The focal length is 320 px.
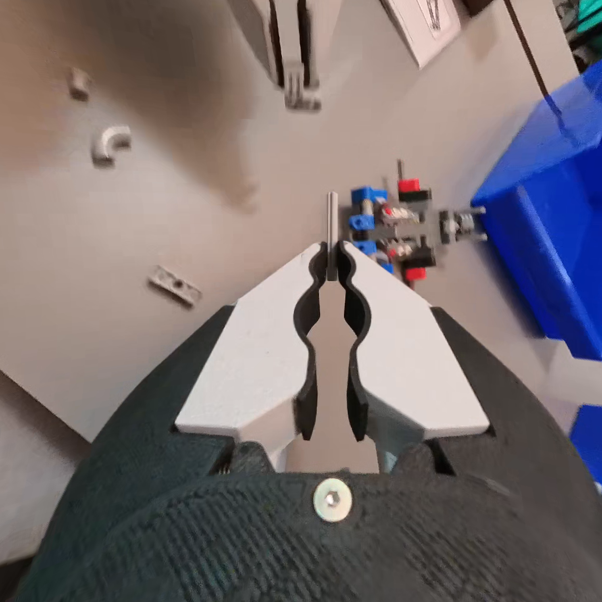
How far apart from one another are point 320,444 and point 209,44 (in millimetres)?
237

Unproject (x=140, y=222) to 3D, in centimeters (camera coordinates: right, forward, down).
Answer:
(-7.4, 15.8, -3.8)

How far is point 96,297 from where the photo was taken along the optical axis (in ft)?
0.491

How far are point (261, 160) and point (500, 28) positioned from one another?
1.290ft

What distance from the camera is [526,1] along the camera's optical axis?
0.380 meters

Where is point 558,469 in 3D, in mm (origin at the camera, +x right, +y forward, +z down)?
(46, 56, 29)

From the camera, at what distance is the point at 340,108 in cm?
21.9

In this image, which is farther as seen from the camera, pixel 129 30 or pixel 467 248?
pixel 467 248

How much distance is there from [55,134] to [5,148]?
0.018 m

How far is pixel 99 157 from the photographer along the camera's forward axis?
14.5cm

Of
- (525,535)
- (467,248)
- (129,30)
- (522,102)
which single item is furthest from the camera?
(522,102)

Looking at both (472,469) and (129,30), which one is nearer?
(472,469)

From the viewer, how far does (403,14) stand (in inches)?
9.87

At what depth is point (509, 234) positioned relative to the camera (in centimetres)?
26.8

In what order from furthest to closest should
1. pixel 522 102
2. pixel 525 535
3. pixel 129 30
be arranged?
pixel 522 102 → pixel 129 30 → pixel 525 535

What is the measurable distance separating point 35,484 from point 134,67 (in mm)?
225

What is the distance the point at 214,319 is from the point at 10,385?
0.465 feet

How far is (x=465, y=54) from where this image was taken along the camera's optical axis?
0.301m

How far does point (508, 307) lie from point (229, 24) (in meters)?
0.328

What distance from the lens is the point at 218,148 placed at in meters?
0.176

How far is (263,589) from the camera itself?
45mm

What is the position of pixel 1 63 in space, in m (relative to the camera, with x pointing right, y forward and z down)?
(-0.119, 0.136, -0.097)
